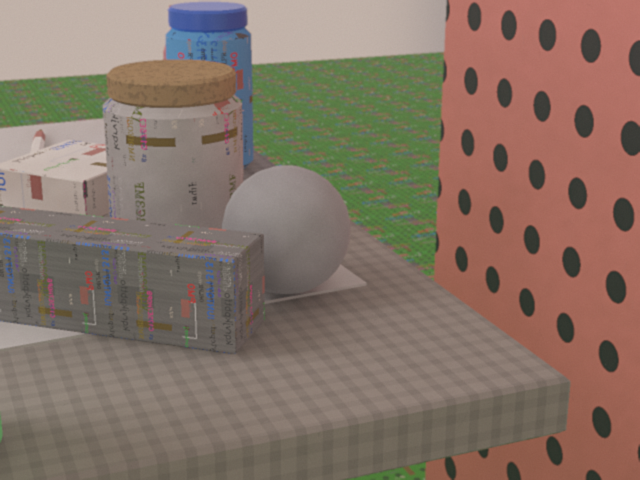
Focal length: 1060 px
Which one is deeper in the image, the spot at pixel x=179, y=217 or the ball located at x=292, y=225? spot at pixel x=179, y=217
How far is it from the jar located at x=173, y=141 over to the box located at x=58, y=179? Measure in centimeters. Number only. 11.2
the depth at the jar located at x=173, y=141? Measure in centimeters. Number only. 58.5
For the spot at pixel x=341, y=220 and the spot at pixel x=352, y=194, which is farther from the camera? spot at pixel x=352, y=194
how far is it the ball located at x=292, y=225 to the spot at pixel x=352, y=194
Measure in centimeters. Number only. 275.5
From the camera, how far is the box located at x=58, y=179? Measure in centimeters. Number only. 66.0
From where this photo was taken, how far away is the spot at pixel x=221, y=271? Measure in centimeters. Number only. 47.4
